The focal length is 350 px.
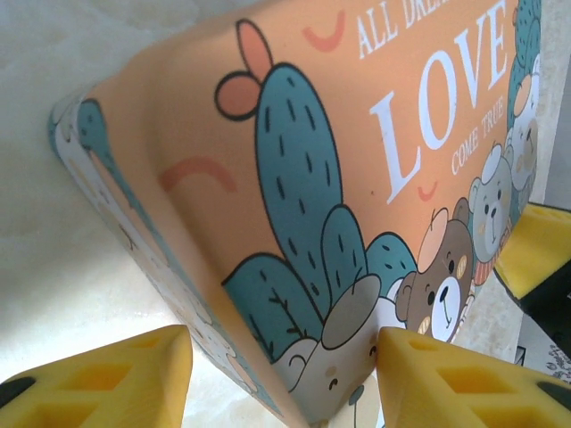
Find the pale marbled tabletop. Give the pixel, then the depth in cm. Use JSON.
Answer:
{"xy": [53, 267], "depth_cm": 10.2}

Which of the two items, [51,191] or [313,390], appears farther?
[51,191]

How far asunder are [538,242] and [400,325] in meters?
0.14

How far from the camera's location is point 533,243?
19.2 cm

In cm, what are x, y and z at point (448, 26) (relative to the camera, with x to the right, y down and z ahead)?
(4.3, -4.8, 8.8)

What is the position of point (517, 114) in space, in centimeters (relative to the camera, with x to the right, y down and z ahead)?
(9.4, -4.0, 13.7)

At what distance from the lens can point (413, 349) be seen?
77 millimetres

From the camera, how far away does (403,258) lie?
93 mm

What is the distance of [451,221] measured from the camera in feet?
0.36

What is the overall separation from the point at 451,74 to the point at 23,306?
13.4 centimetres

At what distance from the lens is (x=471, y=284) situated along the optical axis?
13.3cm

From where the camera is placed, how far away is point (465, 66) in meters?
0.10

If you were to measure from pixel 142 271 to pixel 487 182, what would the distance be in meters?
0.13

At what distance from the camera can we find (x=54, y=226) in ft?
0.33

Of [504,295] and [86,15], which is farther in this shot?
[504,295]

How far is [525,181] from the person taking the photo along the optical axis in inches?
6.34

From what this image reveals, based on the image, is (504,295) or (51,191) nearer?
(51,191)

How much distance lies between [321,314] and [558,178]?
2.272ft
